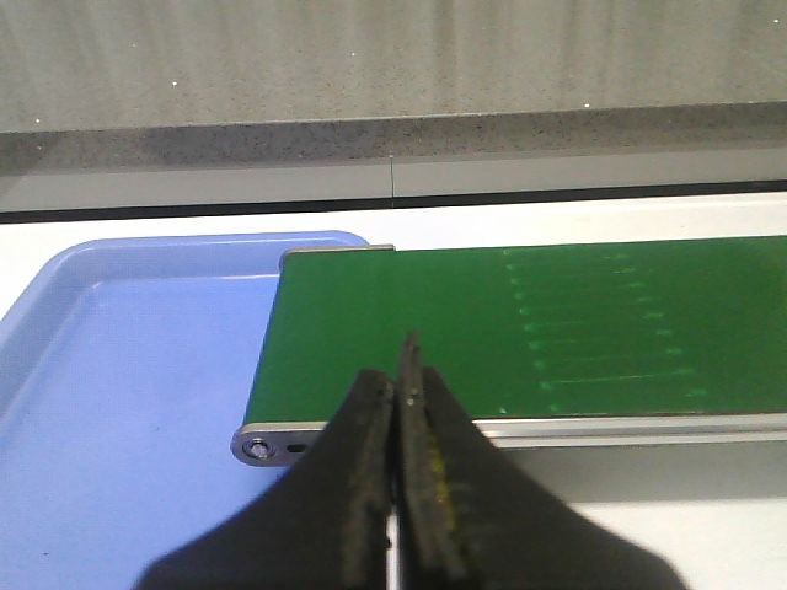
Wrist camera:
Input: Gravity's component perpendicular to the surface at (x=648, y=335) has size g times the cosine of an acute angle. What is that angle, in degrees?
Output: 1°
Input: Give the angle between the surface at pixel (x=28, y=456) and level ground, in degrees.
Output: 2°
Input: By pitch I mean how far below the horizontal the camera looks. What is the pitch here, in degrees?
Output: 39°
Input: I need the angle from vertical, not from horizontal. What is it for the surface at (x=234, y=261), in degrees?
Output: 11°
